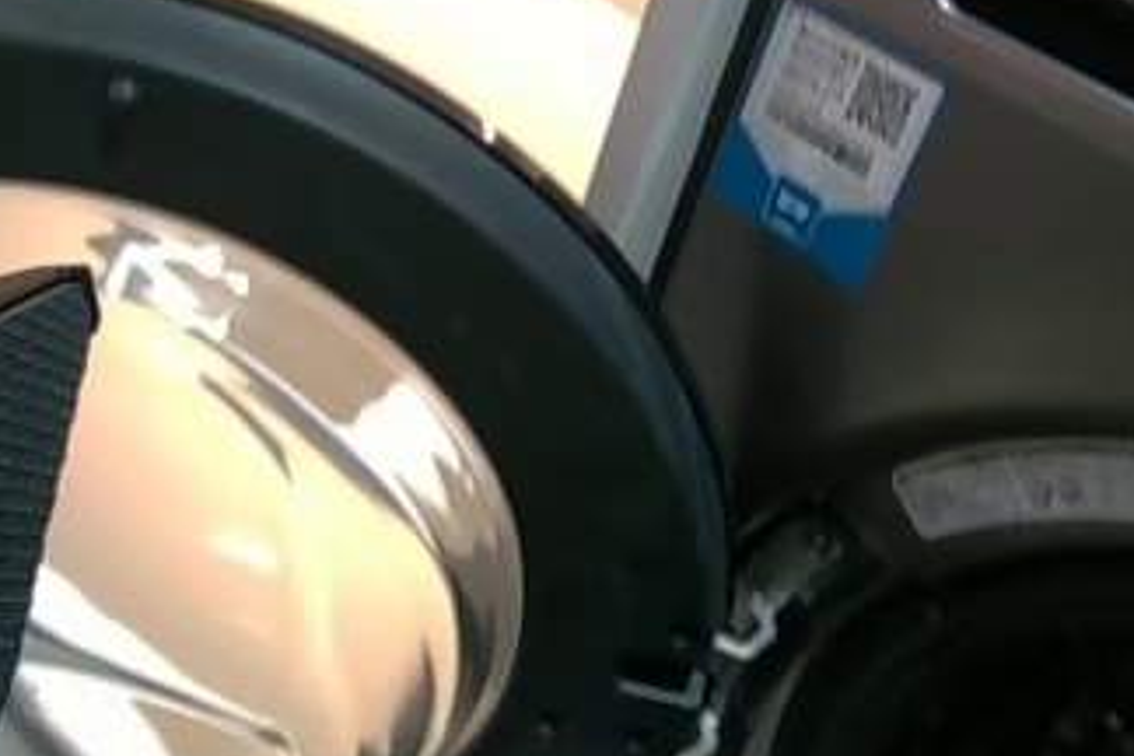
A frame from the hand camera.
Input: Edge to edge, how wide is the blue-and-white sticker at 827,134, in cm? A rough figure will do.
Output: 6 cm
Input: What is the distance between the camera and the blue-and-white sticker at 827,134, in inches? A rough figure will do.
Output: 17 in
